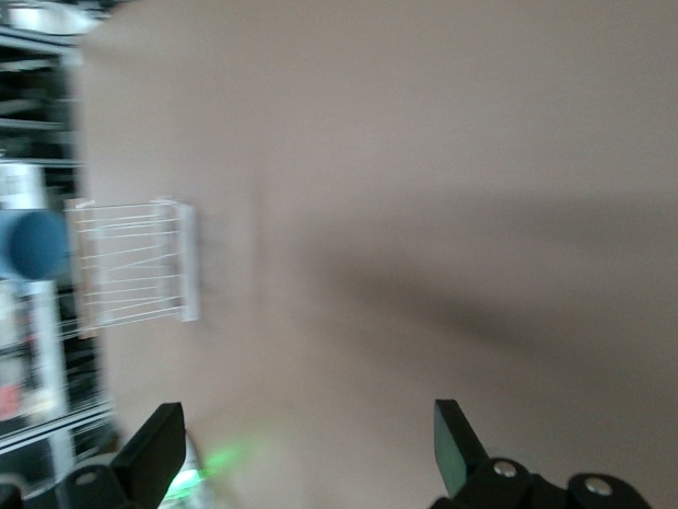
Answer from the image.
camera-to-point at (430, 138) distance	40.8 centimetres.
the point at (154, 401) minus the point at (467, 43) depth	80.3 centimetres.
the point at (48, 32) camera distance	121.2 centimetres.
front-most of the point at (163, 80), the point at (377, 344)	The point at (377, 344).
